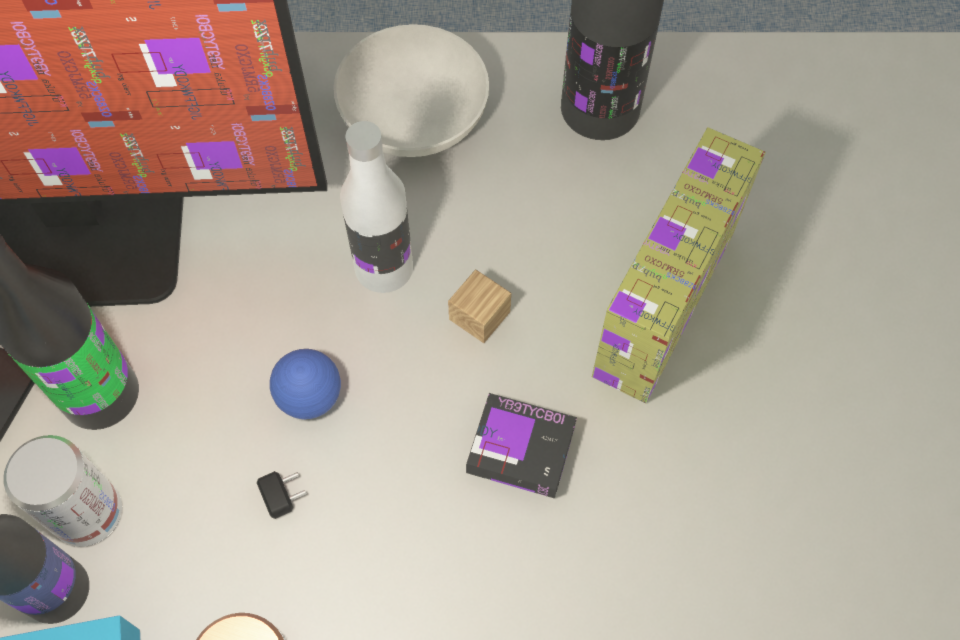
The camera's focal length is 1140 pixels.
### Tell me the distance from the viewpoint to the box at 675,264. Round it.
approx. 100cm

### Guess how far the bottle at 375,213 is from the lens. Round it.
approx. 102cm

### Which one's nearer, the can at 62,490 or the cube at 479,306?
the can

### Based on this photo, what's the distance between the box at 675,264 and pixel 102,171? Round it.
approx. 54cm

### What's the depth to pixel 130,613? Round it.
approx. 101cm

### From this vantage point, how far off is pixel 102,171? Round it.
approx. 107cm

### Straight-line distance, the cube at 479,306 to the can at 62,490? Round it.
approx. 41cm

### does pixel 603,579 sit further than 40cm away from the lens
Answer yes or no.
yes

